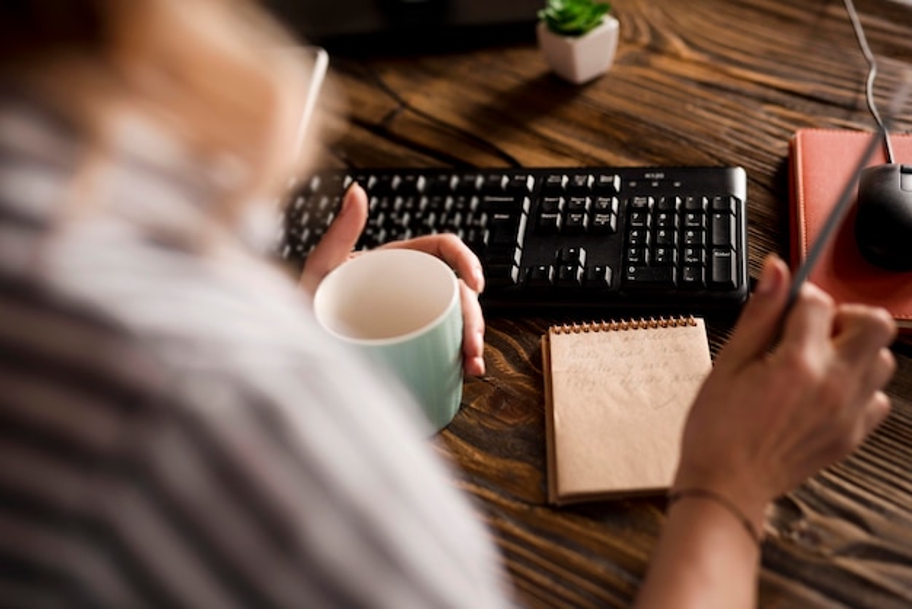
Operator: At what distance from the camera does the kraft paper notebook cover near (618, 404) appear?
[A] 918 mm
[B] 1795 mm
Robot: A
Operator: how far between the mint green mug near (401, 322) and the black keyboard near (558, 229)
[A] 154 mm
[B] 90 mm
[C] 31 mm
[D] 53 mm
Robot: A
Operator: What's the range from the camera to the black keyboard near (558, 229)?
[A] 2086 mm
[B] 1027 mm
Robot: B
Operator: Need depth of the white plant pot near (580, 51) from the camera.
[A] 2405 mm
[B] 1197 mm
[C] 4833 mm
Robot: B
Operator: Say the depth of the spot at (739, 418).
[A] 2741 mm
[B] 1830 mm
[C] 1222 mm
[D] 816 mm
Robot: D
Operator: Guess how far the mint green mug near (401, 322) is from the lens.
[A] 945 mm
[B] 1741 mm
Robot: A
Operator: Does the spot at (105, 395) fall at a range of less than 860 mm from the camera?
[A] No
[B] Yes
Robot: B
